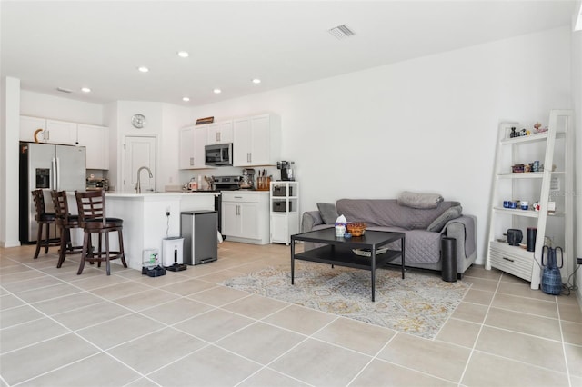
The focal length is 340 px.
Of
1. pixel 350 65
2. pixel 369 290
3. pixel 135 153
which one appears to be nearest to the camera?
pixel 369 290

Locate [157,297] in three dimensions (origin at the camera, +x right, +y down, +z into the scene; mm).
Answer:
(-1185, 926, 3021)

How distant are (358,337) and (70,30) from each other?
446 centimetres

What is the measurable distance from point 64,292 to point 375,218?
12.1ft

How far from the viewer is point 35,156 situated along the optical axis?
583 centimetres

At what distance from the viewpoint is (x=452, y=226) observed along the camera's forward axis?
11.8 feet

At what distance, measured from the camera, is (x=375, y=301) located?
2.90m

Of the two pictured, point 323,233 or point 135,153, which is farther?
point 135,153

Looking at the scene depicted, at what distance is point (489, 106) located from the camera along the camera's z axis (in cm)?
422

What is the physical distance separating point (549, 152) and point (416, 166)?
5.23 feet

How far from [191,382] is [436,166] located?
159 inches

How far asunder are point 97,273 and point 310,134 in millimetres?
3760

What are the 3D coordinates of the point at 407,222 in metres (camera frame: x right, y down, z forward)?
(1.53, 0.37, 4.45)

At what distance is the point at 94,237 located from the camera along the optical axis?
4.77 m

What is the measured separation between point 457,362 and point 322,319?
3.07 feet

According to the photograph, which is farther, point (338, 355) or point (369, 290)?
point (369, 290)

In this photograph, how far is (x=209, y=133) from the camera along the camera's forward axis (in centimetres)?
702

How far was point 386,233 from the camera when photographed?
143 inches

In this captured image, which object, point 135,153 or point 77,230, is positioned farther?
point 135,153

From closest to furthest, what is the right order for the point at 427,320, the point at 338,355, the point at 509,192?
the point at 338,355
the point at 427,320
the point at 509,192

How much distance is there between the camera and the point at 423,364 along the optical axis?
1.86m

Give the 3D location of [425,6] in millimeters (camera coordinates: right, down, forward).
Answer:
(1337, -1863, 3387)

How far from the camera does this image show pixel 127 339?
2.18 meters
